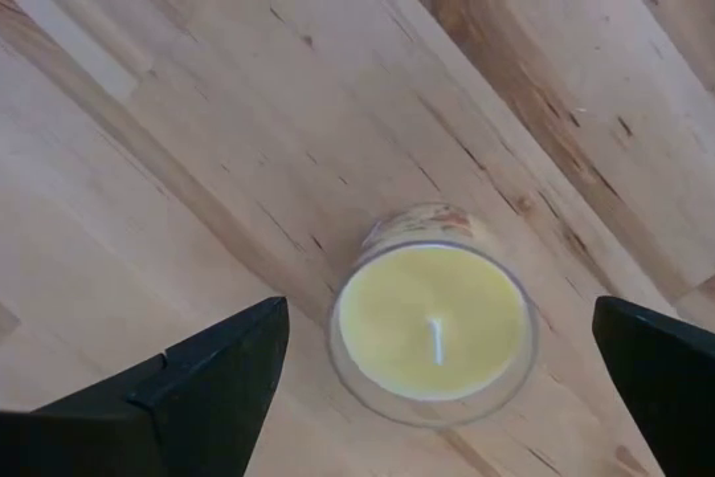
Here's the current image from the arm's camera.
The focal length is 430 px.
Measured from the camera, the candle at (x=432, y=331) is 109 mm away.
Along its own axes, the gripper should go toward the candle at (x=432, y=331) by 5 mm left and 5 mm down.
